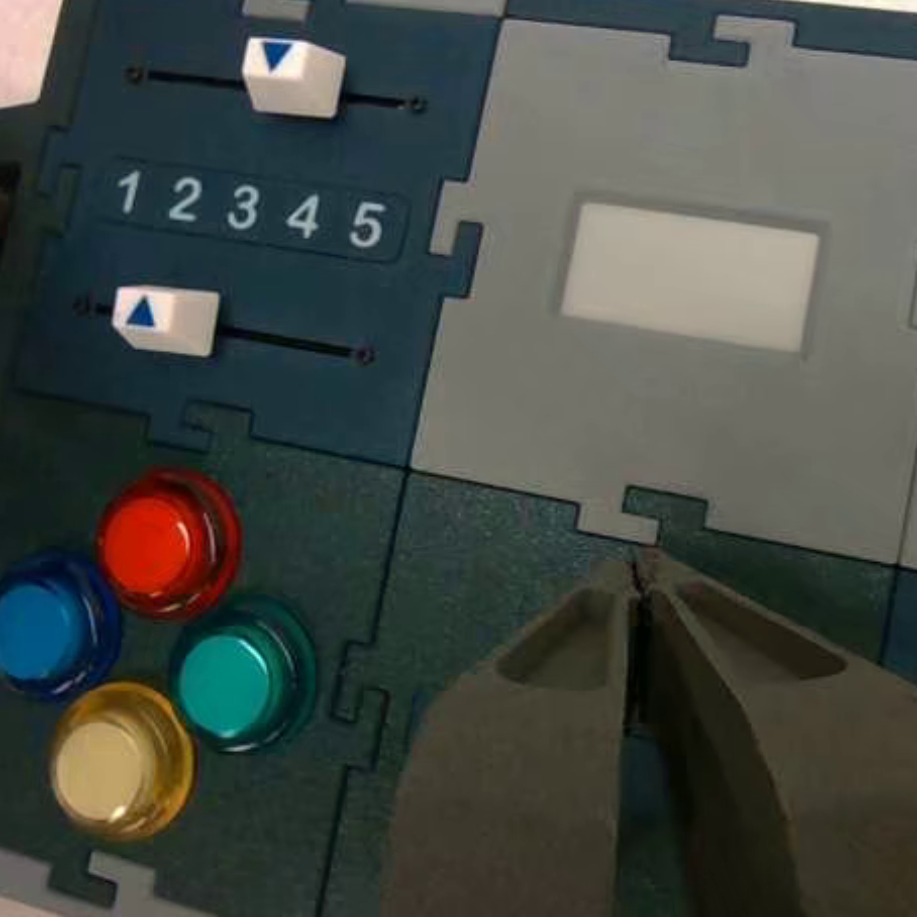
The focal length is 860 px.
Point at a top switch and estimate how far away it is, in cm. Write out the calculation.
Location: (295, 73)
Edges: (244, 72), (340, 82)
Size in pixels = √((340 - 244)² + (82 - 72)²) = 97 px
Physical size ≈ 1.9 cm
Depth = focal length · physical size / size in pixels = 860 · 1.9 / 97 = 16.8 cm
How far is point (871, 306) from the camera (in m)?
0.17
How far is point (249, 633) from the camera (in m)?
0.18
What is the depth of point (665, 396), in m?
0.17
